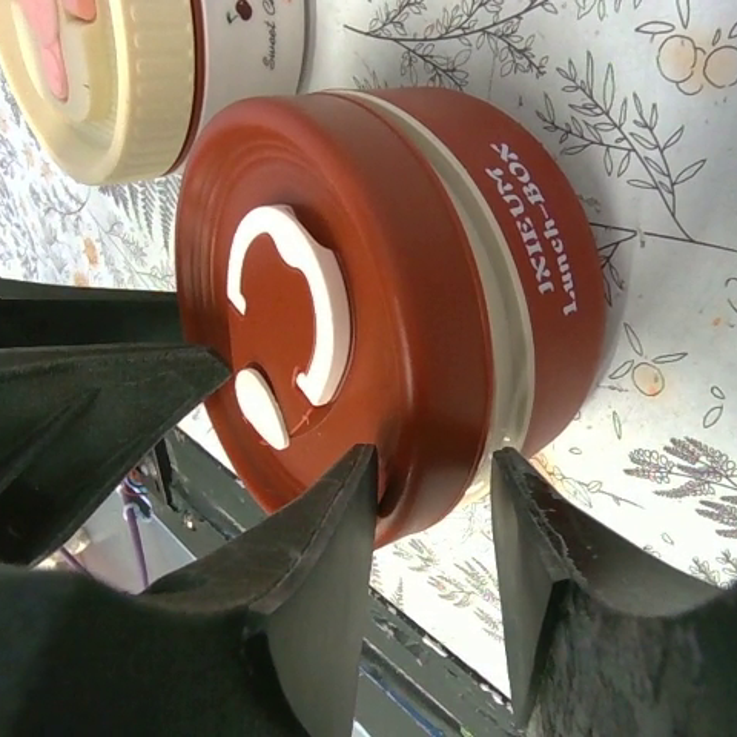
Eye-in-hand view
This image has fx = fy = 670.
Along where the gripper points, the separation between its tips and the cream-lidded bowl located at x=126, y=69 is 10.0 cm.
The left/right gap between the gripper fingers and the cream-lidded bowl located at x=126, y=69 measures 8.5 cm left.
